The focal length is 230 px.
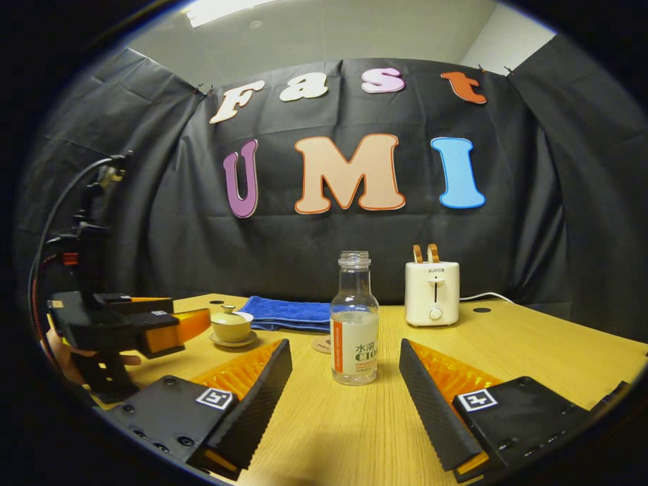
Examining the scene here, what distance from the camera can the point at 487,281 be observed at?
0.597m

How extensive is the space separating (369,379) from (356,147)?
76.8 centimetres

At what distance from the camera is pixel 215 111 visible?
95.3 centimetres

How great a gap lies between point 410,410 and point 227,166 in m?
1.042

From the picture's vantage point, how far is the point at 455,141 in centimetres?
63.1

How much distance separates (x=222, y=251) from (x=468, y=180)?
0.962 meters

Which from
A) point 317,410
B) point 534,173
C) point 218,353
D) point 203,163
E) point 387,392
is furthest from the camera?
point 203,163

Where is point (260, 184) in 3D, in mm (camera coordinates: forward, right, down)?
(817, -247, -255)

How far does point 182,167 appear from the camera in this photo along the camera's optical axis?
915mm

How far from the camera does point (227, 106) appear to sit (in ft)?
3.068

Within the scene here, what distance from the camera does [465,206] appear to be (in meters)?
0.613

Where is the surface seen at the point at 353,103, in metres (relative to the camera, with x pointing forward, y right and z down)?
(0.762, 0.100, -0.663)

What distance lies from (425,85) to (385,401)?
1.181 metres

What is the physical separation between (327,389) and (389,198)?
24.58 inches

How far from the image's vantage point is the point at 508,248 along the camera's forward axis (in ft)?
1.854

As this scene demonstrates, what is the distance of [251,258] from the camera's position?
82.8cm

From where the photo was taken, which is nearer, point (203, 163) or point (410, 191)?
point (410, 191)

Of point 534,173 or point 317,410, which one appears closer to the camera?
point 317,410

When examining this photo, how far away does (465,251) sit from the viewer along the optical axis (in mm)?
613

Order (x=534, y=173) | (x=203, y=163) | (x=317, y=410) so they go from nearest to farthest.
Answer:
1. (x=317, y=410)
2. (x=534, y=173)
3. (x=203, y=163)

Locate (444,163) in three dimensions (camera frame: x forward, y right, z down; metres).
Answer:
(0.641, 0.400, -0.312)

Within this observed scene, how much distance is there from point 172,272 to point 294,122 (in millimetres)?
868

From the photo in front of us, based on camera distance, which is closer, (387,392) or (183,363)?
(387,392)
